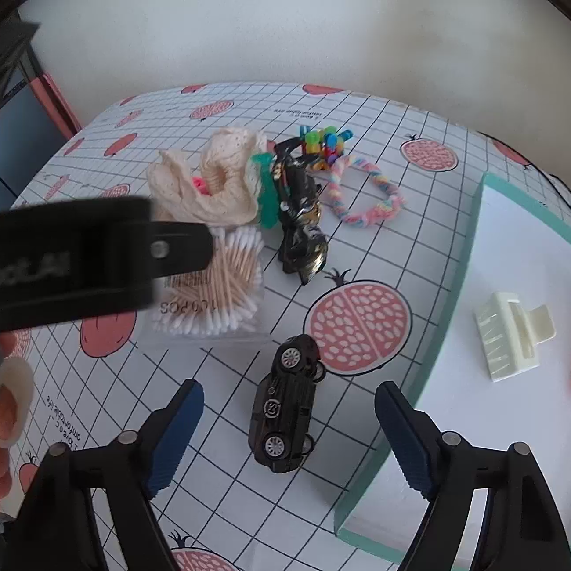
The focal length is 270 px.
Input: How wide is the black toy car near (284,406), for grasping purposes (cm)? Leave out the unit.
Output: 3
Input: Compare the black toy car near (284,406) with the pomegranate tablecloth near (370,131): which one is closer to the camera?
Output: black toy car
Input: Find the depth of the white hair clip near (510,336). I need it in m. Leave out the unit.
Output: 0.12
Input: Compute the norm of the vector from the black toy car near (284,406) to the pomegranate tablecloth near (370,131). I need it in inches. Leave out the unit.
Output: 12
